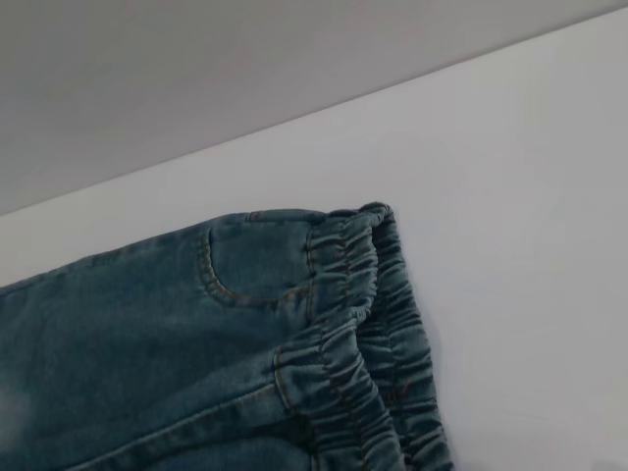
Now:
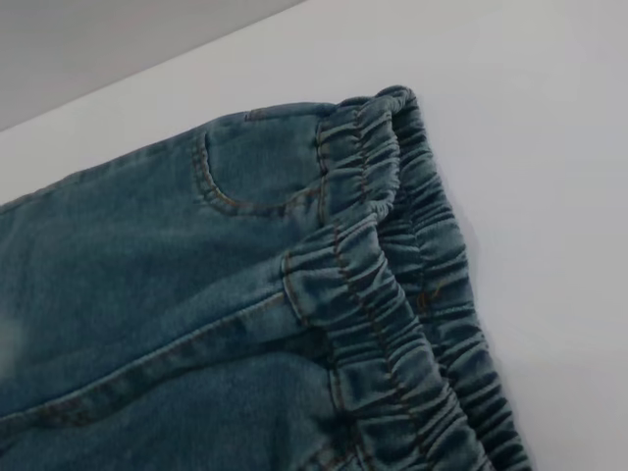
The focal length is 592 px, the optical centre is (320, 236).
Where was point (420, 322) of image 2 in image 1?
[390, 415]
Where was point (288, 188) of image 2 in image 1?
[281, 285]
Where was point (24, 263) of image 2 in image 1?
[36, 339]
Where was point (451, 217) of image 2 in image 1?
[419, 323]
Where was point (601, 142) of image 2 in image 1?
[544, 265]
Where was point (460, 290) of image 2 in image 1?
[425, 388]
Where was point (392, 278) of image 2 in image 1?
[367, 375]
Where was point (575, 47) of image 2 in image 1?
[525, 181]
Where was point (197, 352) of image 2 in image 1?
[196, 433]
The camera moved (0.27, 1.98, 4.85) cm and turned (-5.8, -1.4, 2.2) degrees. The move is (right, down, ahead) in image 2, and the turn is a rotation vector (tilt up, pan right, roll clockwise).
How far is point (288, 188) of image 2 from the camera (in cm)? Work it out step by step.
Same point in image 1: (281, 285)
Lens distortion: small
With the camera's turn undone = (281, 285) rotated by (5.8, 1.4, -2.2) degrees = (296, 226)
Disparity in y = 226 - 188 = 38 px
Pixels from centre = 226 - 236 = -10 px
Depth = (focal length * move down - pixels from centre * move ahead) / disparity = (592 * 1.98 - (-10) * 4.85) / 38 = (1172.16 - (-48.5)) / 38 = 1220.66 / 38 = 32.1 cm
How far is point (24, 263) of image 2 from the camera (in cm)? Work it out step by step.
Same point in image 1: (36, 339)
Lens distortion: small
With the camera's turn undone = (36, 339) rotated by (5.8, 1.4, -2.2) degrees = (60, 288)
Disparity in x = 60 - 24 = 36 px
Pixels from centre = 60 - 320 = -260 px
Depth = (focal length * move right - pixels from centre * move ahead) / disparity = (592 * 0.27 - (-260) * 4.85) / 36 = (159.84 - (-1261)) / 36 = 1420.84 / 36 = 39.5 cm
